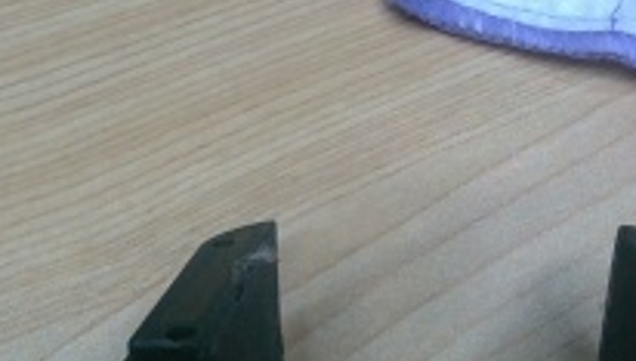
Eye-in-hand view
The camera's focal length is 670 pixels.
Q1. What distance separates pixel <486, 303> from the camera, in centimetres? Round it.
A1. about 11 cm

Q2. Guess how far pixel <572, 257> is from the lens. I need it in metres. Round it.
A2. about 0.11 m

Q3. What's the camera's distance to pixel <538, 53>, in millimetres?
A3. about 140 mm

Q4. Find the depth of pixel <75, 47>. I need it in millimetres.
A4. about 150 mm

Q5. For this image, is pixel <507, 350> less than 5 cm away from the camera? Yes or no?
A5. no

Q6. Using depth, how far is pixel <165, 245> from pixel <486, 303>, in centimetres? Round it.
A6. about 6 cm

